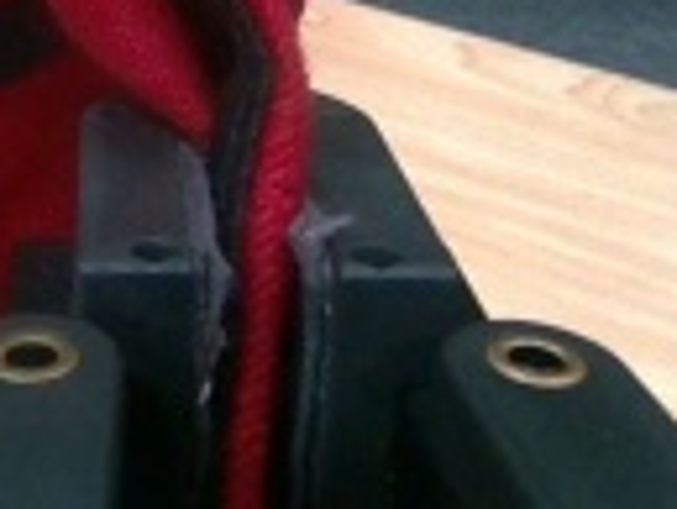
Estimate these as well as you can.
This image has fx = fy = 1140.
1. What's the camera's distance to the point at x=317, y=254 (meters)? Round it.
0.08 m
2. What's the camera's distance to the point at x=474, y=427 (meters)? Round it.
0.07 m
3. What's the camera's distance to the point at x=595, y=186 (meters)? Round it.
0.48 m
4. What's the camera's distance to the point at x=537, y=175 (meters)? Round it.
0.48 m
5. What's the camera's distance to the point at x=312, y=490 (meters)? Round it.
0.09 m
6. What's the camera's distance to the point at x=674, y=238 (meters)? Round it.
0.47 m
